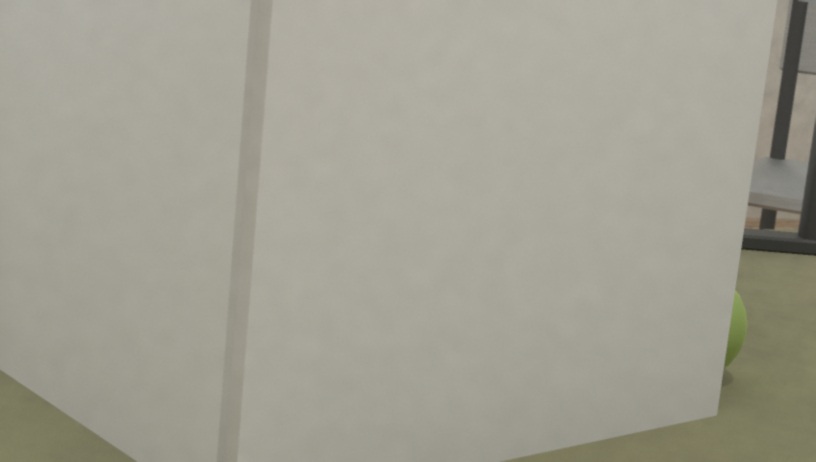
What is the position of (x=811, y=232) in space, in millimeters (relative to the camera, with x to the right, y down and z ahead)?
(310, 1, 1152)

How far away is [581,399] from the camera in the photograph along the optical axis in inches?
26.35

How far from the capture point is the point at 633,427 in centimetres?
69.7

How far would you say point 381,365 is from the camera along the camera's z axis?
588 millimetres

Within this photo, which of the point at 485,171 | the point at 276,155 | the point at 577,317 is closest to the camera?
the point at 276,155

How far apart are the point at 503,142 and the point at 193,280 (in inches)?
5.39

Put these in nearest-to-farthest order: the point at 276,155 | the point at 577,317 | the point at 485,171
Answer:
the point at 276,155, the point at 485,171, the point at 577,317

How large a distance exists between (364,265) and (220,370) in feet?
0.222

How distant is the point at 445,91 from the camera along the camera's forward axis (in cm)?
57.8

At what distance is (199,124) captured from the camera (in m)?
0.553

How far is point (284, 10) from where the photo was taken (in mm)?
522

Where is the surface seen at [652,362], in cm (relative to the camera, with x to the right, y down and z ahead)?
(11.4, 6.1, 69.6)

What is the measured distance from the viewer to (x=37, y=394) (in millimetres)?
671

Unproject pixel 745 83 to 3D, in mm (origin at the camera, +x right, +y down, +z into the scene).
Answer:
(156, -68, 694)

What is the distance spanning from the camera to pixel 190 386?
1.867 ft

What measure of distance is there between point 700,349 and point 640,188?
0.328ft

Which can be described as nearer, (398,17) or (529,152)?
(398,17)

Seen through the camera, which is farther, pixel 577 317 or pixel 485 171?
pixel 577 317

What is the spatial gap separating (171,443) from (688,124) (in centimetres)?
27.0

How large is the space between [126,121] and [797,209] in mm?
1914

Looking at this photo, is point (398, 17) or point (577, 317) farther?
point (577, 317)

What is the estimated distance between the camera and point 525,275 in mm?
629

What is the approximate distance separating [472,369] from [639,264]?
0.337ft
